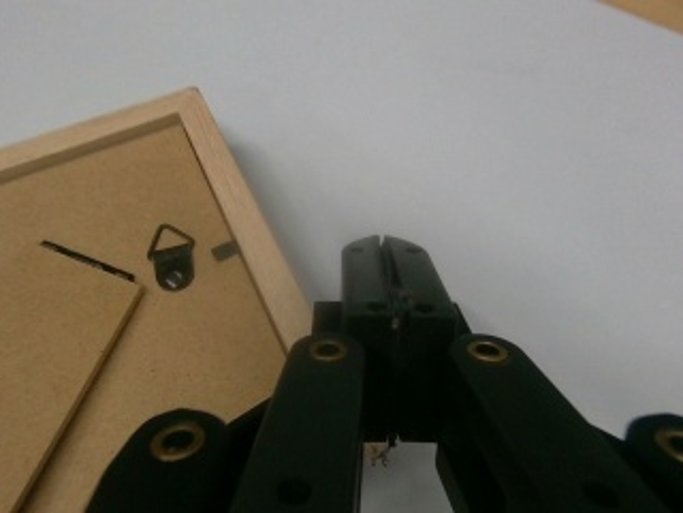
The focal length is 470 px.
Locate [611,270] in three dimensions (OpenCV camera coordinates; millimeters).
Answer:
(89, 5, 153)

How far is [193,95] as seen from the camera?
14.3cm

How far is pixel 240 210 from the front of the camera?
126 millimetres

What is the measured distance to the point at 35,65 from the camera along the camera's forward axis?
191mm

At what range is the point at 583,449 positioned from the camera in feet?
0.17

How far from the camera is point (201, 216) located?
0.413 feet

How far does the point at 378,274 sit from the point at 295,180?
3.44 inches

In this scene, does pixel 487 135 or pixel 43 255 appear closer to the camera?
pixel 43 255

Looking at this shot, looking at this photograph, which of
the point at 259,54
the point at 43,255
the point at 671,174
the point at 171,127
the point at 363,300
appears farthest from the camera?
the point at 259,54

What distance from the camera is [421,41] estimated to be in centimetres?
20.6

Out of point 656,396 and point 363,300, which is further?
point 656,396

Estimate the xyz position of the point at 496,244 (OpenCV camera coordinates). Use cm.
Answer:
(5.2, -0.4, 15.6)

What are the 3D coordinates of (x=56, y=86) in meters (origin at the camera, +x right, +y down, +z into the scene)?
(-0.116, -0.069, 0.186)

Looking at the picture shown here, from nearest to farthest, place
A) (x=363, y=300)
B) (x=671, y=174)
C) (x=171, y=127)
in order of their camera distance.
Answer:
(x=363, y=300) < (x=171, y=127) < (x=671, y=174)

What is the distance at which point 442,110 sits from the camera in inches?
7.29

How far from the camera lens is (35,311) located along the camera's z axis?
0.11 m

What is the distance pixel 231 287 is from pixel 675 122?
18.6 cm

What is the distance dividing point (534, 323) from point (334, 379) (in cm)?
10.0

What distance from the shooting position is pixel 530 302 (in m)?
0.15

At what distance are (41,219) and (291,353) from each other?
0.308 ft

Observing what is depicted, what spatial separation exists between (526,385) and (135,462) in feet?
0.17

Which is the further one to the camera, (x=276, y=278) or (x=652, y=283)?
(x=652, y=283)

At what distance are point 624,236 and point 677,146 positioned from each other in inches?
2.07
